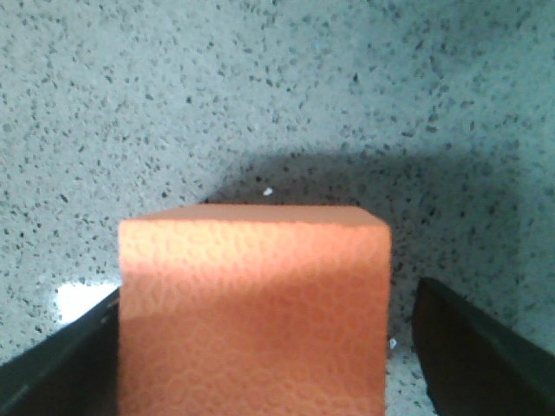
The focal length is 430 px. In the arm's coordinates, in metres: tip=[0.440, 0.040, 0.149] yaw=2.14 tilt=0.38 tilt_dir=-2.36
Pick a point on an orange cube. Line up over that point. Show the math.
Orange cube: pixel (253, 305)
Spot straight below the gripper: (285, 315)
Error right in the image ~ -0.004 m
Error up in the image ~ 0.009 m
Image right, in the arm's axes = (cos(yaw), sin(yaw)) = (cos(2.14), sin(2.14)) = (-0.539, 0.842)
Image up, in the arm's axes = (-sin(yaw), cos(yaw)) = (-0.842, -0.539)
Move = error right * image right + error up * image up = -0.004 * (-0.539, 0.842) + 0.009 * (-0.842, -0.539) = (-0.005, -0.008) m
Target = tip + move = (0.440, 0.040) + (-0.005, -0.008) = (0.435, 0.032) m
Length of the move = sqrt((-0.005)**2 + (-0.008)**2) = 0.009 m
Lined up before moving (within 0.02 m)? 0.009 < 0.02, so yes
